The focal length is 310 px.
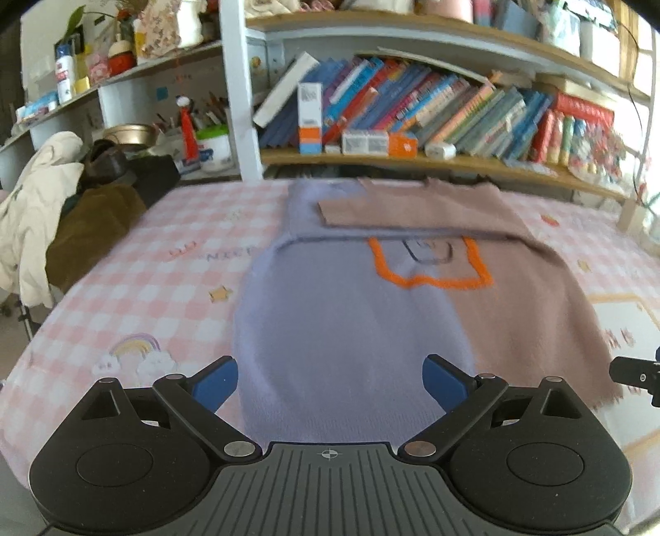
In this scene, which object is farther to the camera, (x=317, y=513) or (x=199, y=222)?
(x=199, y=222)

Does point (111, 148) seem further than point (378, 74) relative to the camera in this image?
No

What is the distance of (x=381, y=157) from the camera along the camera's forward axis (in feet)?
1.758

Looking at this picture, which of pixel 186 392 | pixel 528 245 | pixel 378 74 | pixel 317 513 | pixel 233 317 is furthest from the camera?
pixel 378 74

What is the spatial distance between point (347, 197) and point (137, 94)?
727mm

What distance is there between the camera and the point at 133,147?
1.803 ft

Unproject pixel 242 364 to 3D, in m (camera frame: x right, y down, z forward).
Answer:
(-0.068, 0.062, 0.224)

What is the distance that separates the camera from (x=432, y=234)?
14.23 inches

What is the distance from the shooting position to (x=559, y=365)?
0.207 m

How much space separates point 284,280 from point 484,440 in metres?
0.265

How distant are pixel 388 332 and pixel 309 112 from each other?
0.439 metres

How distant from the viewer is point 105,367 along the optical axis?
22.8 centimetres

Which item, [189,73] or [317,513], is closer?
[317,513]

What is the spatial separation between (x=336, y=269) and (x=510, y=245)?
230mm

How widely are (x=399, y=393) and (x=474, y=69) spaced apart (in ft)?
2.441

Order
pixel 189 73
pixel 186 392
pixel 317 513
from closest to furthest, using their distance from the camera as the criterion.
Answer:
pixel 317 513 < pixel 186 392 < pixel 189 73

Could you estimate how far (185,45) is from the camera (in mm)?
383

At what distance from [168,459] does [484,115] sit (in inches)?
27.16

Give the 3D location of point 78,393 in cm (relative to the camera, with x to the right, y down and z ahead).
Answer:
(-23.7, 10.3, 20.2)

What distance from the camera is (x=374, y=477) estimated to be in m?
0.051

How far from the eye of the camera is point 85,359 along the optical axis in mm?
234

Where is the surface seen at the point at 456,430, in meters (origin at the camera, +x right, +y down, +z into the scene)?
(0.030, 0.036, 0.065)

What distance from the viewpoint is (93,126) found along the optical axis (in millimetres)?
734
